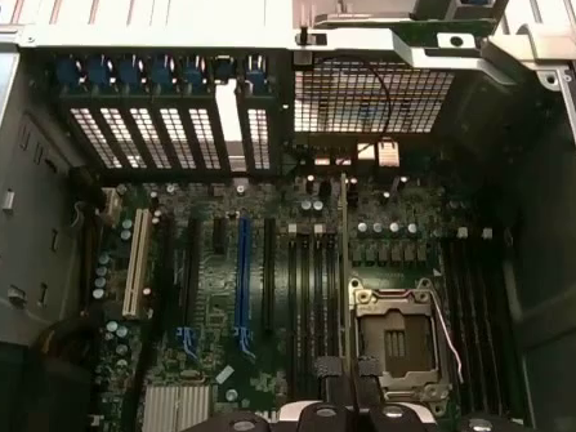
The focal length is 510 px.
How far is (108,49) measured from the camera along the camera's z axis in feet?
1.062

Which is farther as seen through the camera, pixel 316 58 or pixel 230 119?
pixel 230 119

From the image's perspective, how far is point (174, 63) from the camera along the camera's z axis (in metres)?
0.341

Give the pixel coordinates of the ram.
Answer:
[347, 283]

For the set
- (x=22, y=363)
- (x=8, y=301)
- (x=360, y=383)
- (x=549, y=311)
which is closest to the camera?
(x=360, y=383)

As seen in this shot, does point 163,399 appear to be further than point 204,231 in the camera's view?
No

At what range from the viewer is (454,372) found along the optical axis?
1.215ft

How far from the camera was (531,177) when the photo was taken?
36.1 centimetres

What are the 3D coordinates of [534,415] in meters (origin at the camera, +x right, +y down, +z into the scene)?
(0.177, 0.144, 0.353)

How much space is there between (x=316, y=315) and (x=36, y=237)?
7.92 inches

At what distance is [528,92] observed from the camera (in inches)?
12.60

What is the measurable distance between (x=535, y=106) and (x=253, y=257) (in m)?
0.236

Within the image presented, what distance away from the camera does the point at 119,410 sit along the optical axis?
0.366 metres

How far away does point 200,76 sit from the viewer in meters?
0.339

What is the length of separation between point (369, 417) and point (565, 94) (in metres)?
0.264

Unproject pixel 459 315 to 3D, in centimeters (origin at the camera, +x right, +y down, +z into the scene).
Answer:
(13.4, 7.7, 38.8)

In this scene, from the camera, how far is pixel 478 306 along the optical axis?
0.391 meters

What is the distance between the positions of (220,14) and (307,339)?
357 mm
